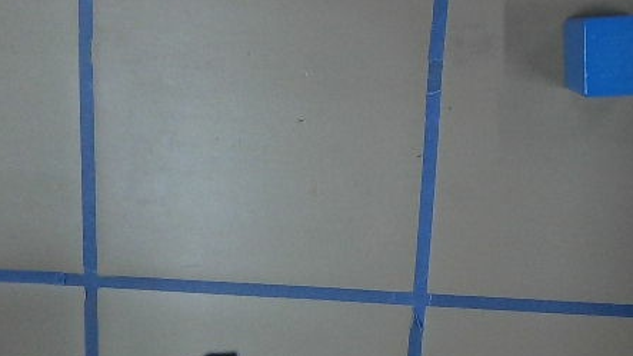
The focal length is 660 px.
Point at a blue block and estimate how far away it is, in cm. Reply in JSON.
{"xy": [612, 53], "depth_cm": 40.8}
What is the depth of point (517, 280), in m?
0.488
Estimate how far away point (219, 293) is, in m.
0.493
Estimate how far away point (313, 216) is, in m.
0.481
